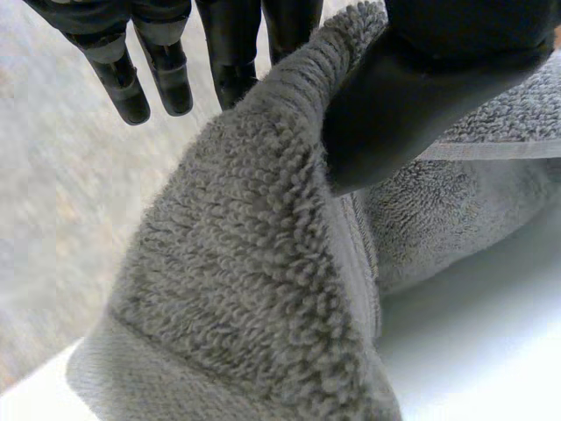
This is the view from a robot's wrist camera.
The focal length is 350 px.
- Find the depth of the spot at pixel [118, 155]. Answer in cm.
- ~59.0 cm
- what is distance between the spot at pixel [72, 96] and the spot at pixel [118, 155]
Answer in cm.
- ~11.5 cm
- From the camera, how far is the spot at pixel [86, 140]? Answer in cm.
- ~56.6 cm
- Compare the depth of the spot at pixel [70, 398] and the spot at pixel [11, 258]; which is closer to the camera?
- the spot at pixel [70, 398]
